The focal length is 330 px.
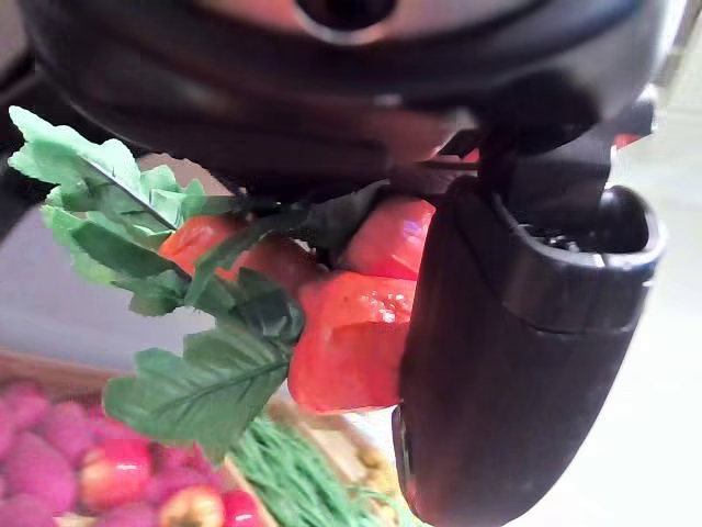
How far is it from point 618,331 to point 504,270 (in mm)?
18

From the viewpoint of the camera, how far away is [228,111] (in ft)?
0.156

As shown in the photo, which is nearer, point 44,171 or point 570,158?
point 570,158

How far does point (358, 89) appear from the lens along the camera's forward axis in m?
0.043

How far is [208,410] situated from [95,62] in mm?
80

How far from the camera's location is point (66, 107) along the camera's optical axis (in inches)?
9.62

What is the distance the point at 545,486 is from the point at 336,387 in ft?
0.153

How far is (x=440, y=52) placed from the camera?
0.129ft

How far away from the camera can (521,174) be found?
0.158ft

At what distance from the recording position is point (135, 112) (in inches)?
1.89

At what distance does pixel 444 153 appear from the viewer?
64 mm

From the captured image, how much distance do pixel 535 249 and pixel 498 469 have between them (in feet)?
0.145

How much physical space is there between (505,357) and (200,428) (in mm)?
84

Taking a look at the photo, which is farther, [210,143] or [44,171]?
[44,171]

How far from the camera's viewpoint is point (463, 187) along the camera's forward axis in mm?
53

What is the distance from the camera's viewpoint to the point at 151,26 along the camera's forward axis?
3.8 centimetres

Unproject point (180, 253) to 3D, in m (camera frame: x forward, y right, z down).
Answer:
(0.094, -0.053, -0.008)

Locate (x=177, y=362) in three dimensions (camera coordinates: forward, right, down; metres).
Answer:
(0.091, -0.052, 0.023)

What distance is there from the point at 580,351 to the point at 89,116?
0.082m

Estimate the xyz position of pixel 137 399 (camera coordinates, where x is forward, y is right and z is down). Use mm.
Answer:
(90, -63, 32)

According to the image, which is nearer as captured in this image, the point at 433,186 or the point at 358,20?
the point at 358,20
